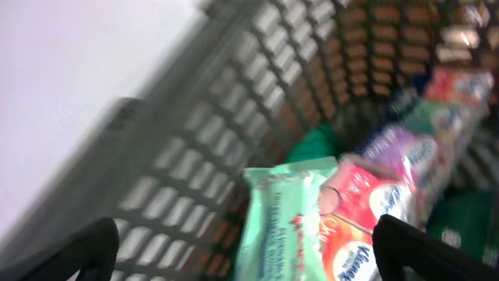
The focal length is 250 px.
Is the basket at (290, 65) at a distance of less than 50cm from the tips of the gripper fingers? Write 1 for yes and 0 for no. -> 1
